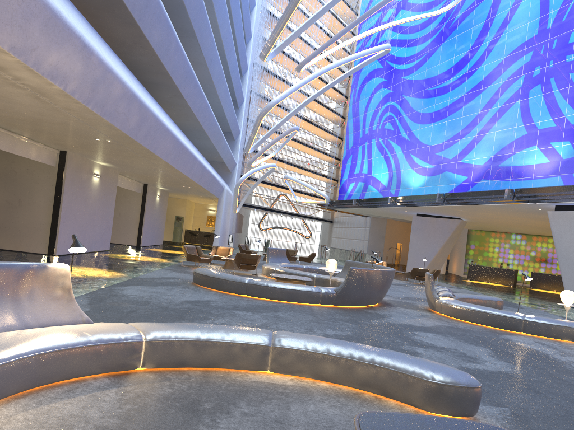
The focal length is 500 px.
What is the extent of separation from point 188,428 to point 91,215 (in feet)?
54.7

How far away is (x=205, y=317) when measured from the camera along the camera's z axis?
8.46 metres

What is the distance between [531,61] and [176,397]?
2488 centimetres

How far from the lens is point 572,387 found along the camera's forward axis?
6.53 metres

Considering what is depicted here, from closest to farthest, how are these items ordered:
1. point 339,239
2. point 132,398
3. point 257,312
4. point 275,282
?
point 132,398
point 257,312
point 275,282
point 339,239

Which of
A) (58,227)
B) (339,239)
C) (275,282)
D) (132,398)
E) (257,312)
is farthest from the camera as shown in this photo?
(339,239)

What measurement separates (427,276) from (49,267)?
10.2 metres

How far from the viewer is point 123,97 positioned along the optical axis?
33.6 feet

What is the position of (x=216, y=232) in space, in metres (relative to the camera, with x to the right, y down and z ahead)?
(-4.60, 0.01, 32.52)

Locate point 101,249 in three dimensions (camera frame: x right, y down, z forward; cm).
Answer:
(-767, 75, 2057)

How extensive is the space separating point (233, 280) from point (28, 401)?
7.79m

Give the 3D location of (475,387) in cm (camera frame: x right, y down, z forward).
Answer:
(177, 147, 468)

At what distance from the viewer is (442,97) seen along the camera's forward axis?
2997 centimetres

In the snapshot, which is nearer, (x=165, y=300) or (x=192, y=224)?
(x=165, y=300)

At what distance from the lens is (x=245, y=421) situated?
4041 mm

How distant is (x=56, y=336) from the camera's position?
14.5ft

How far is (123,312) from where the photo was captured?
315 inches

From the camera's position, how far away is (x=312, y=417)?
4324 millimetres

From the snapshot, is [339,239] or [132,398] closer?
[132,398]

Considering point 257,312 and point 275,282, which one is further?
point 275,282

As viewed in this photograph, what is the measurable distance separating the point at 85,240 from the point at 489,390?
16.2 metres

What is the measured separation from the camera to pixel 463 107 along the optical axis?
28.0 metres

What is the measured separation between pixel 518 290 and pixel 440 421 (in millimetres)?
27754
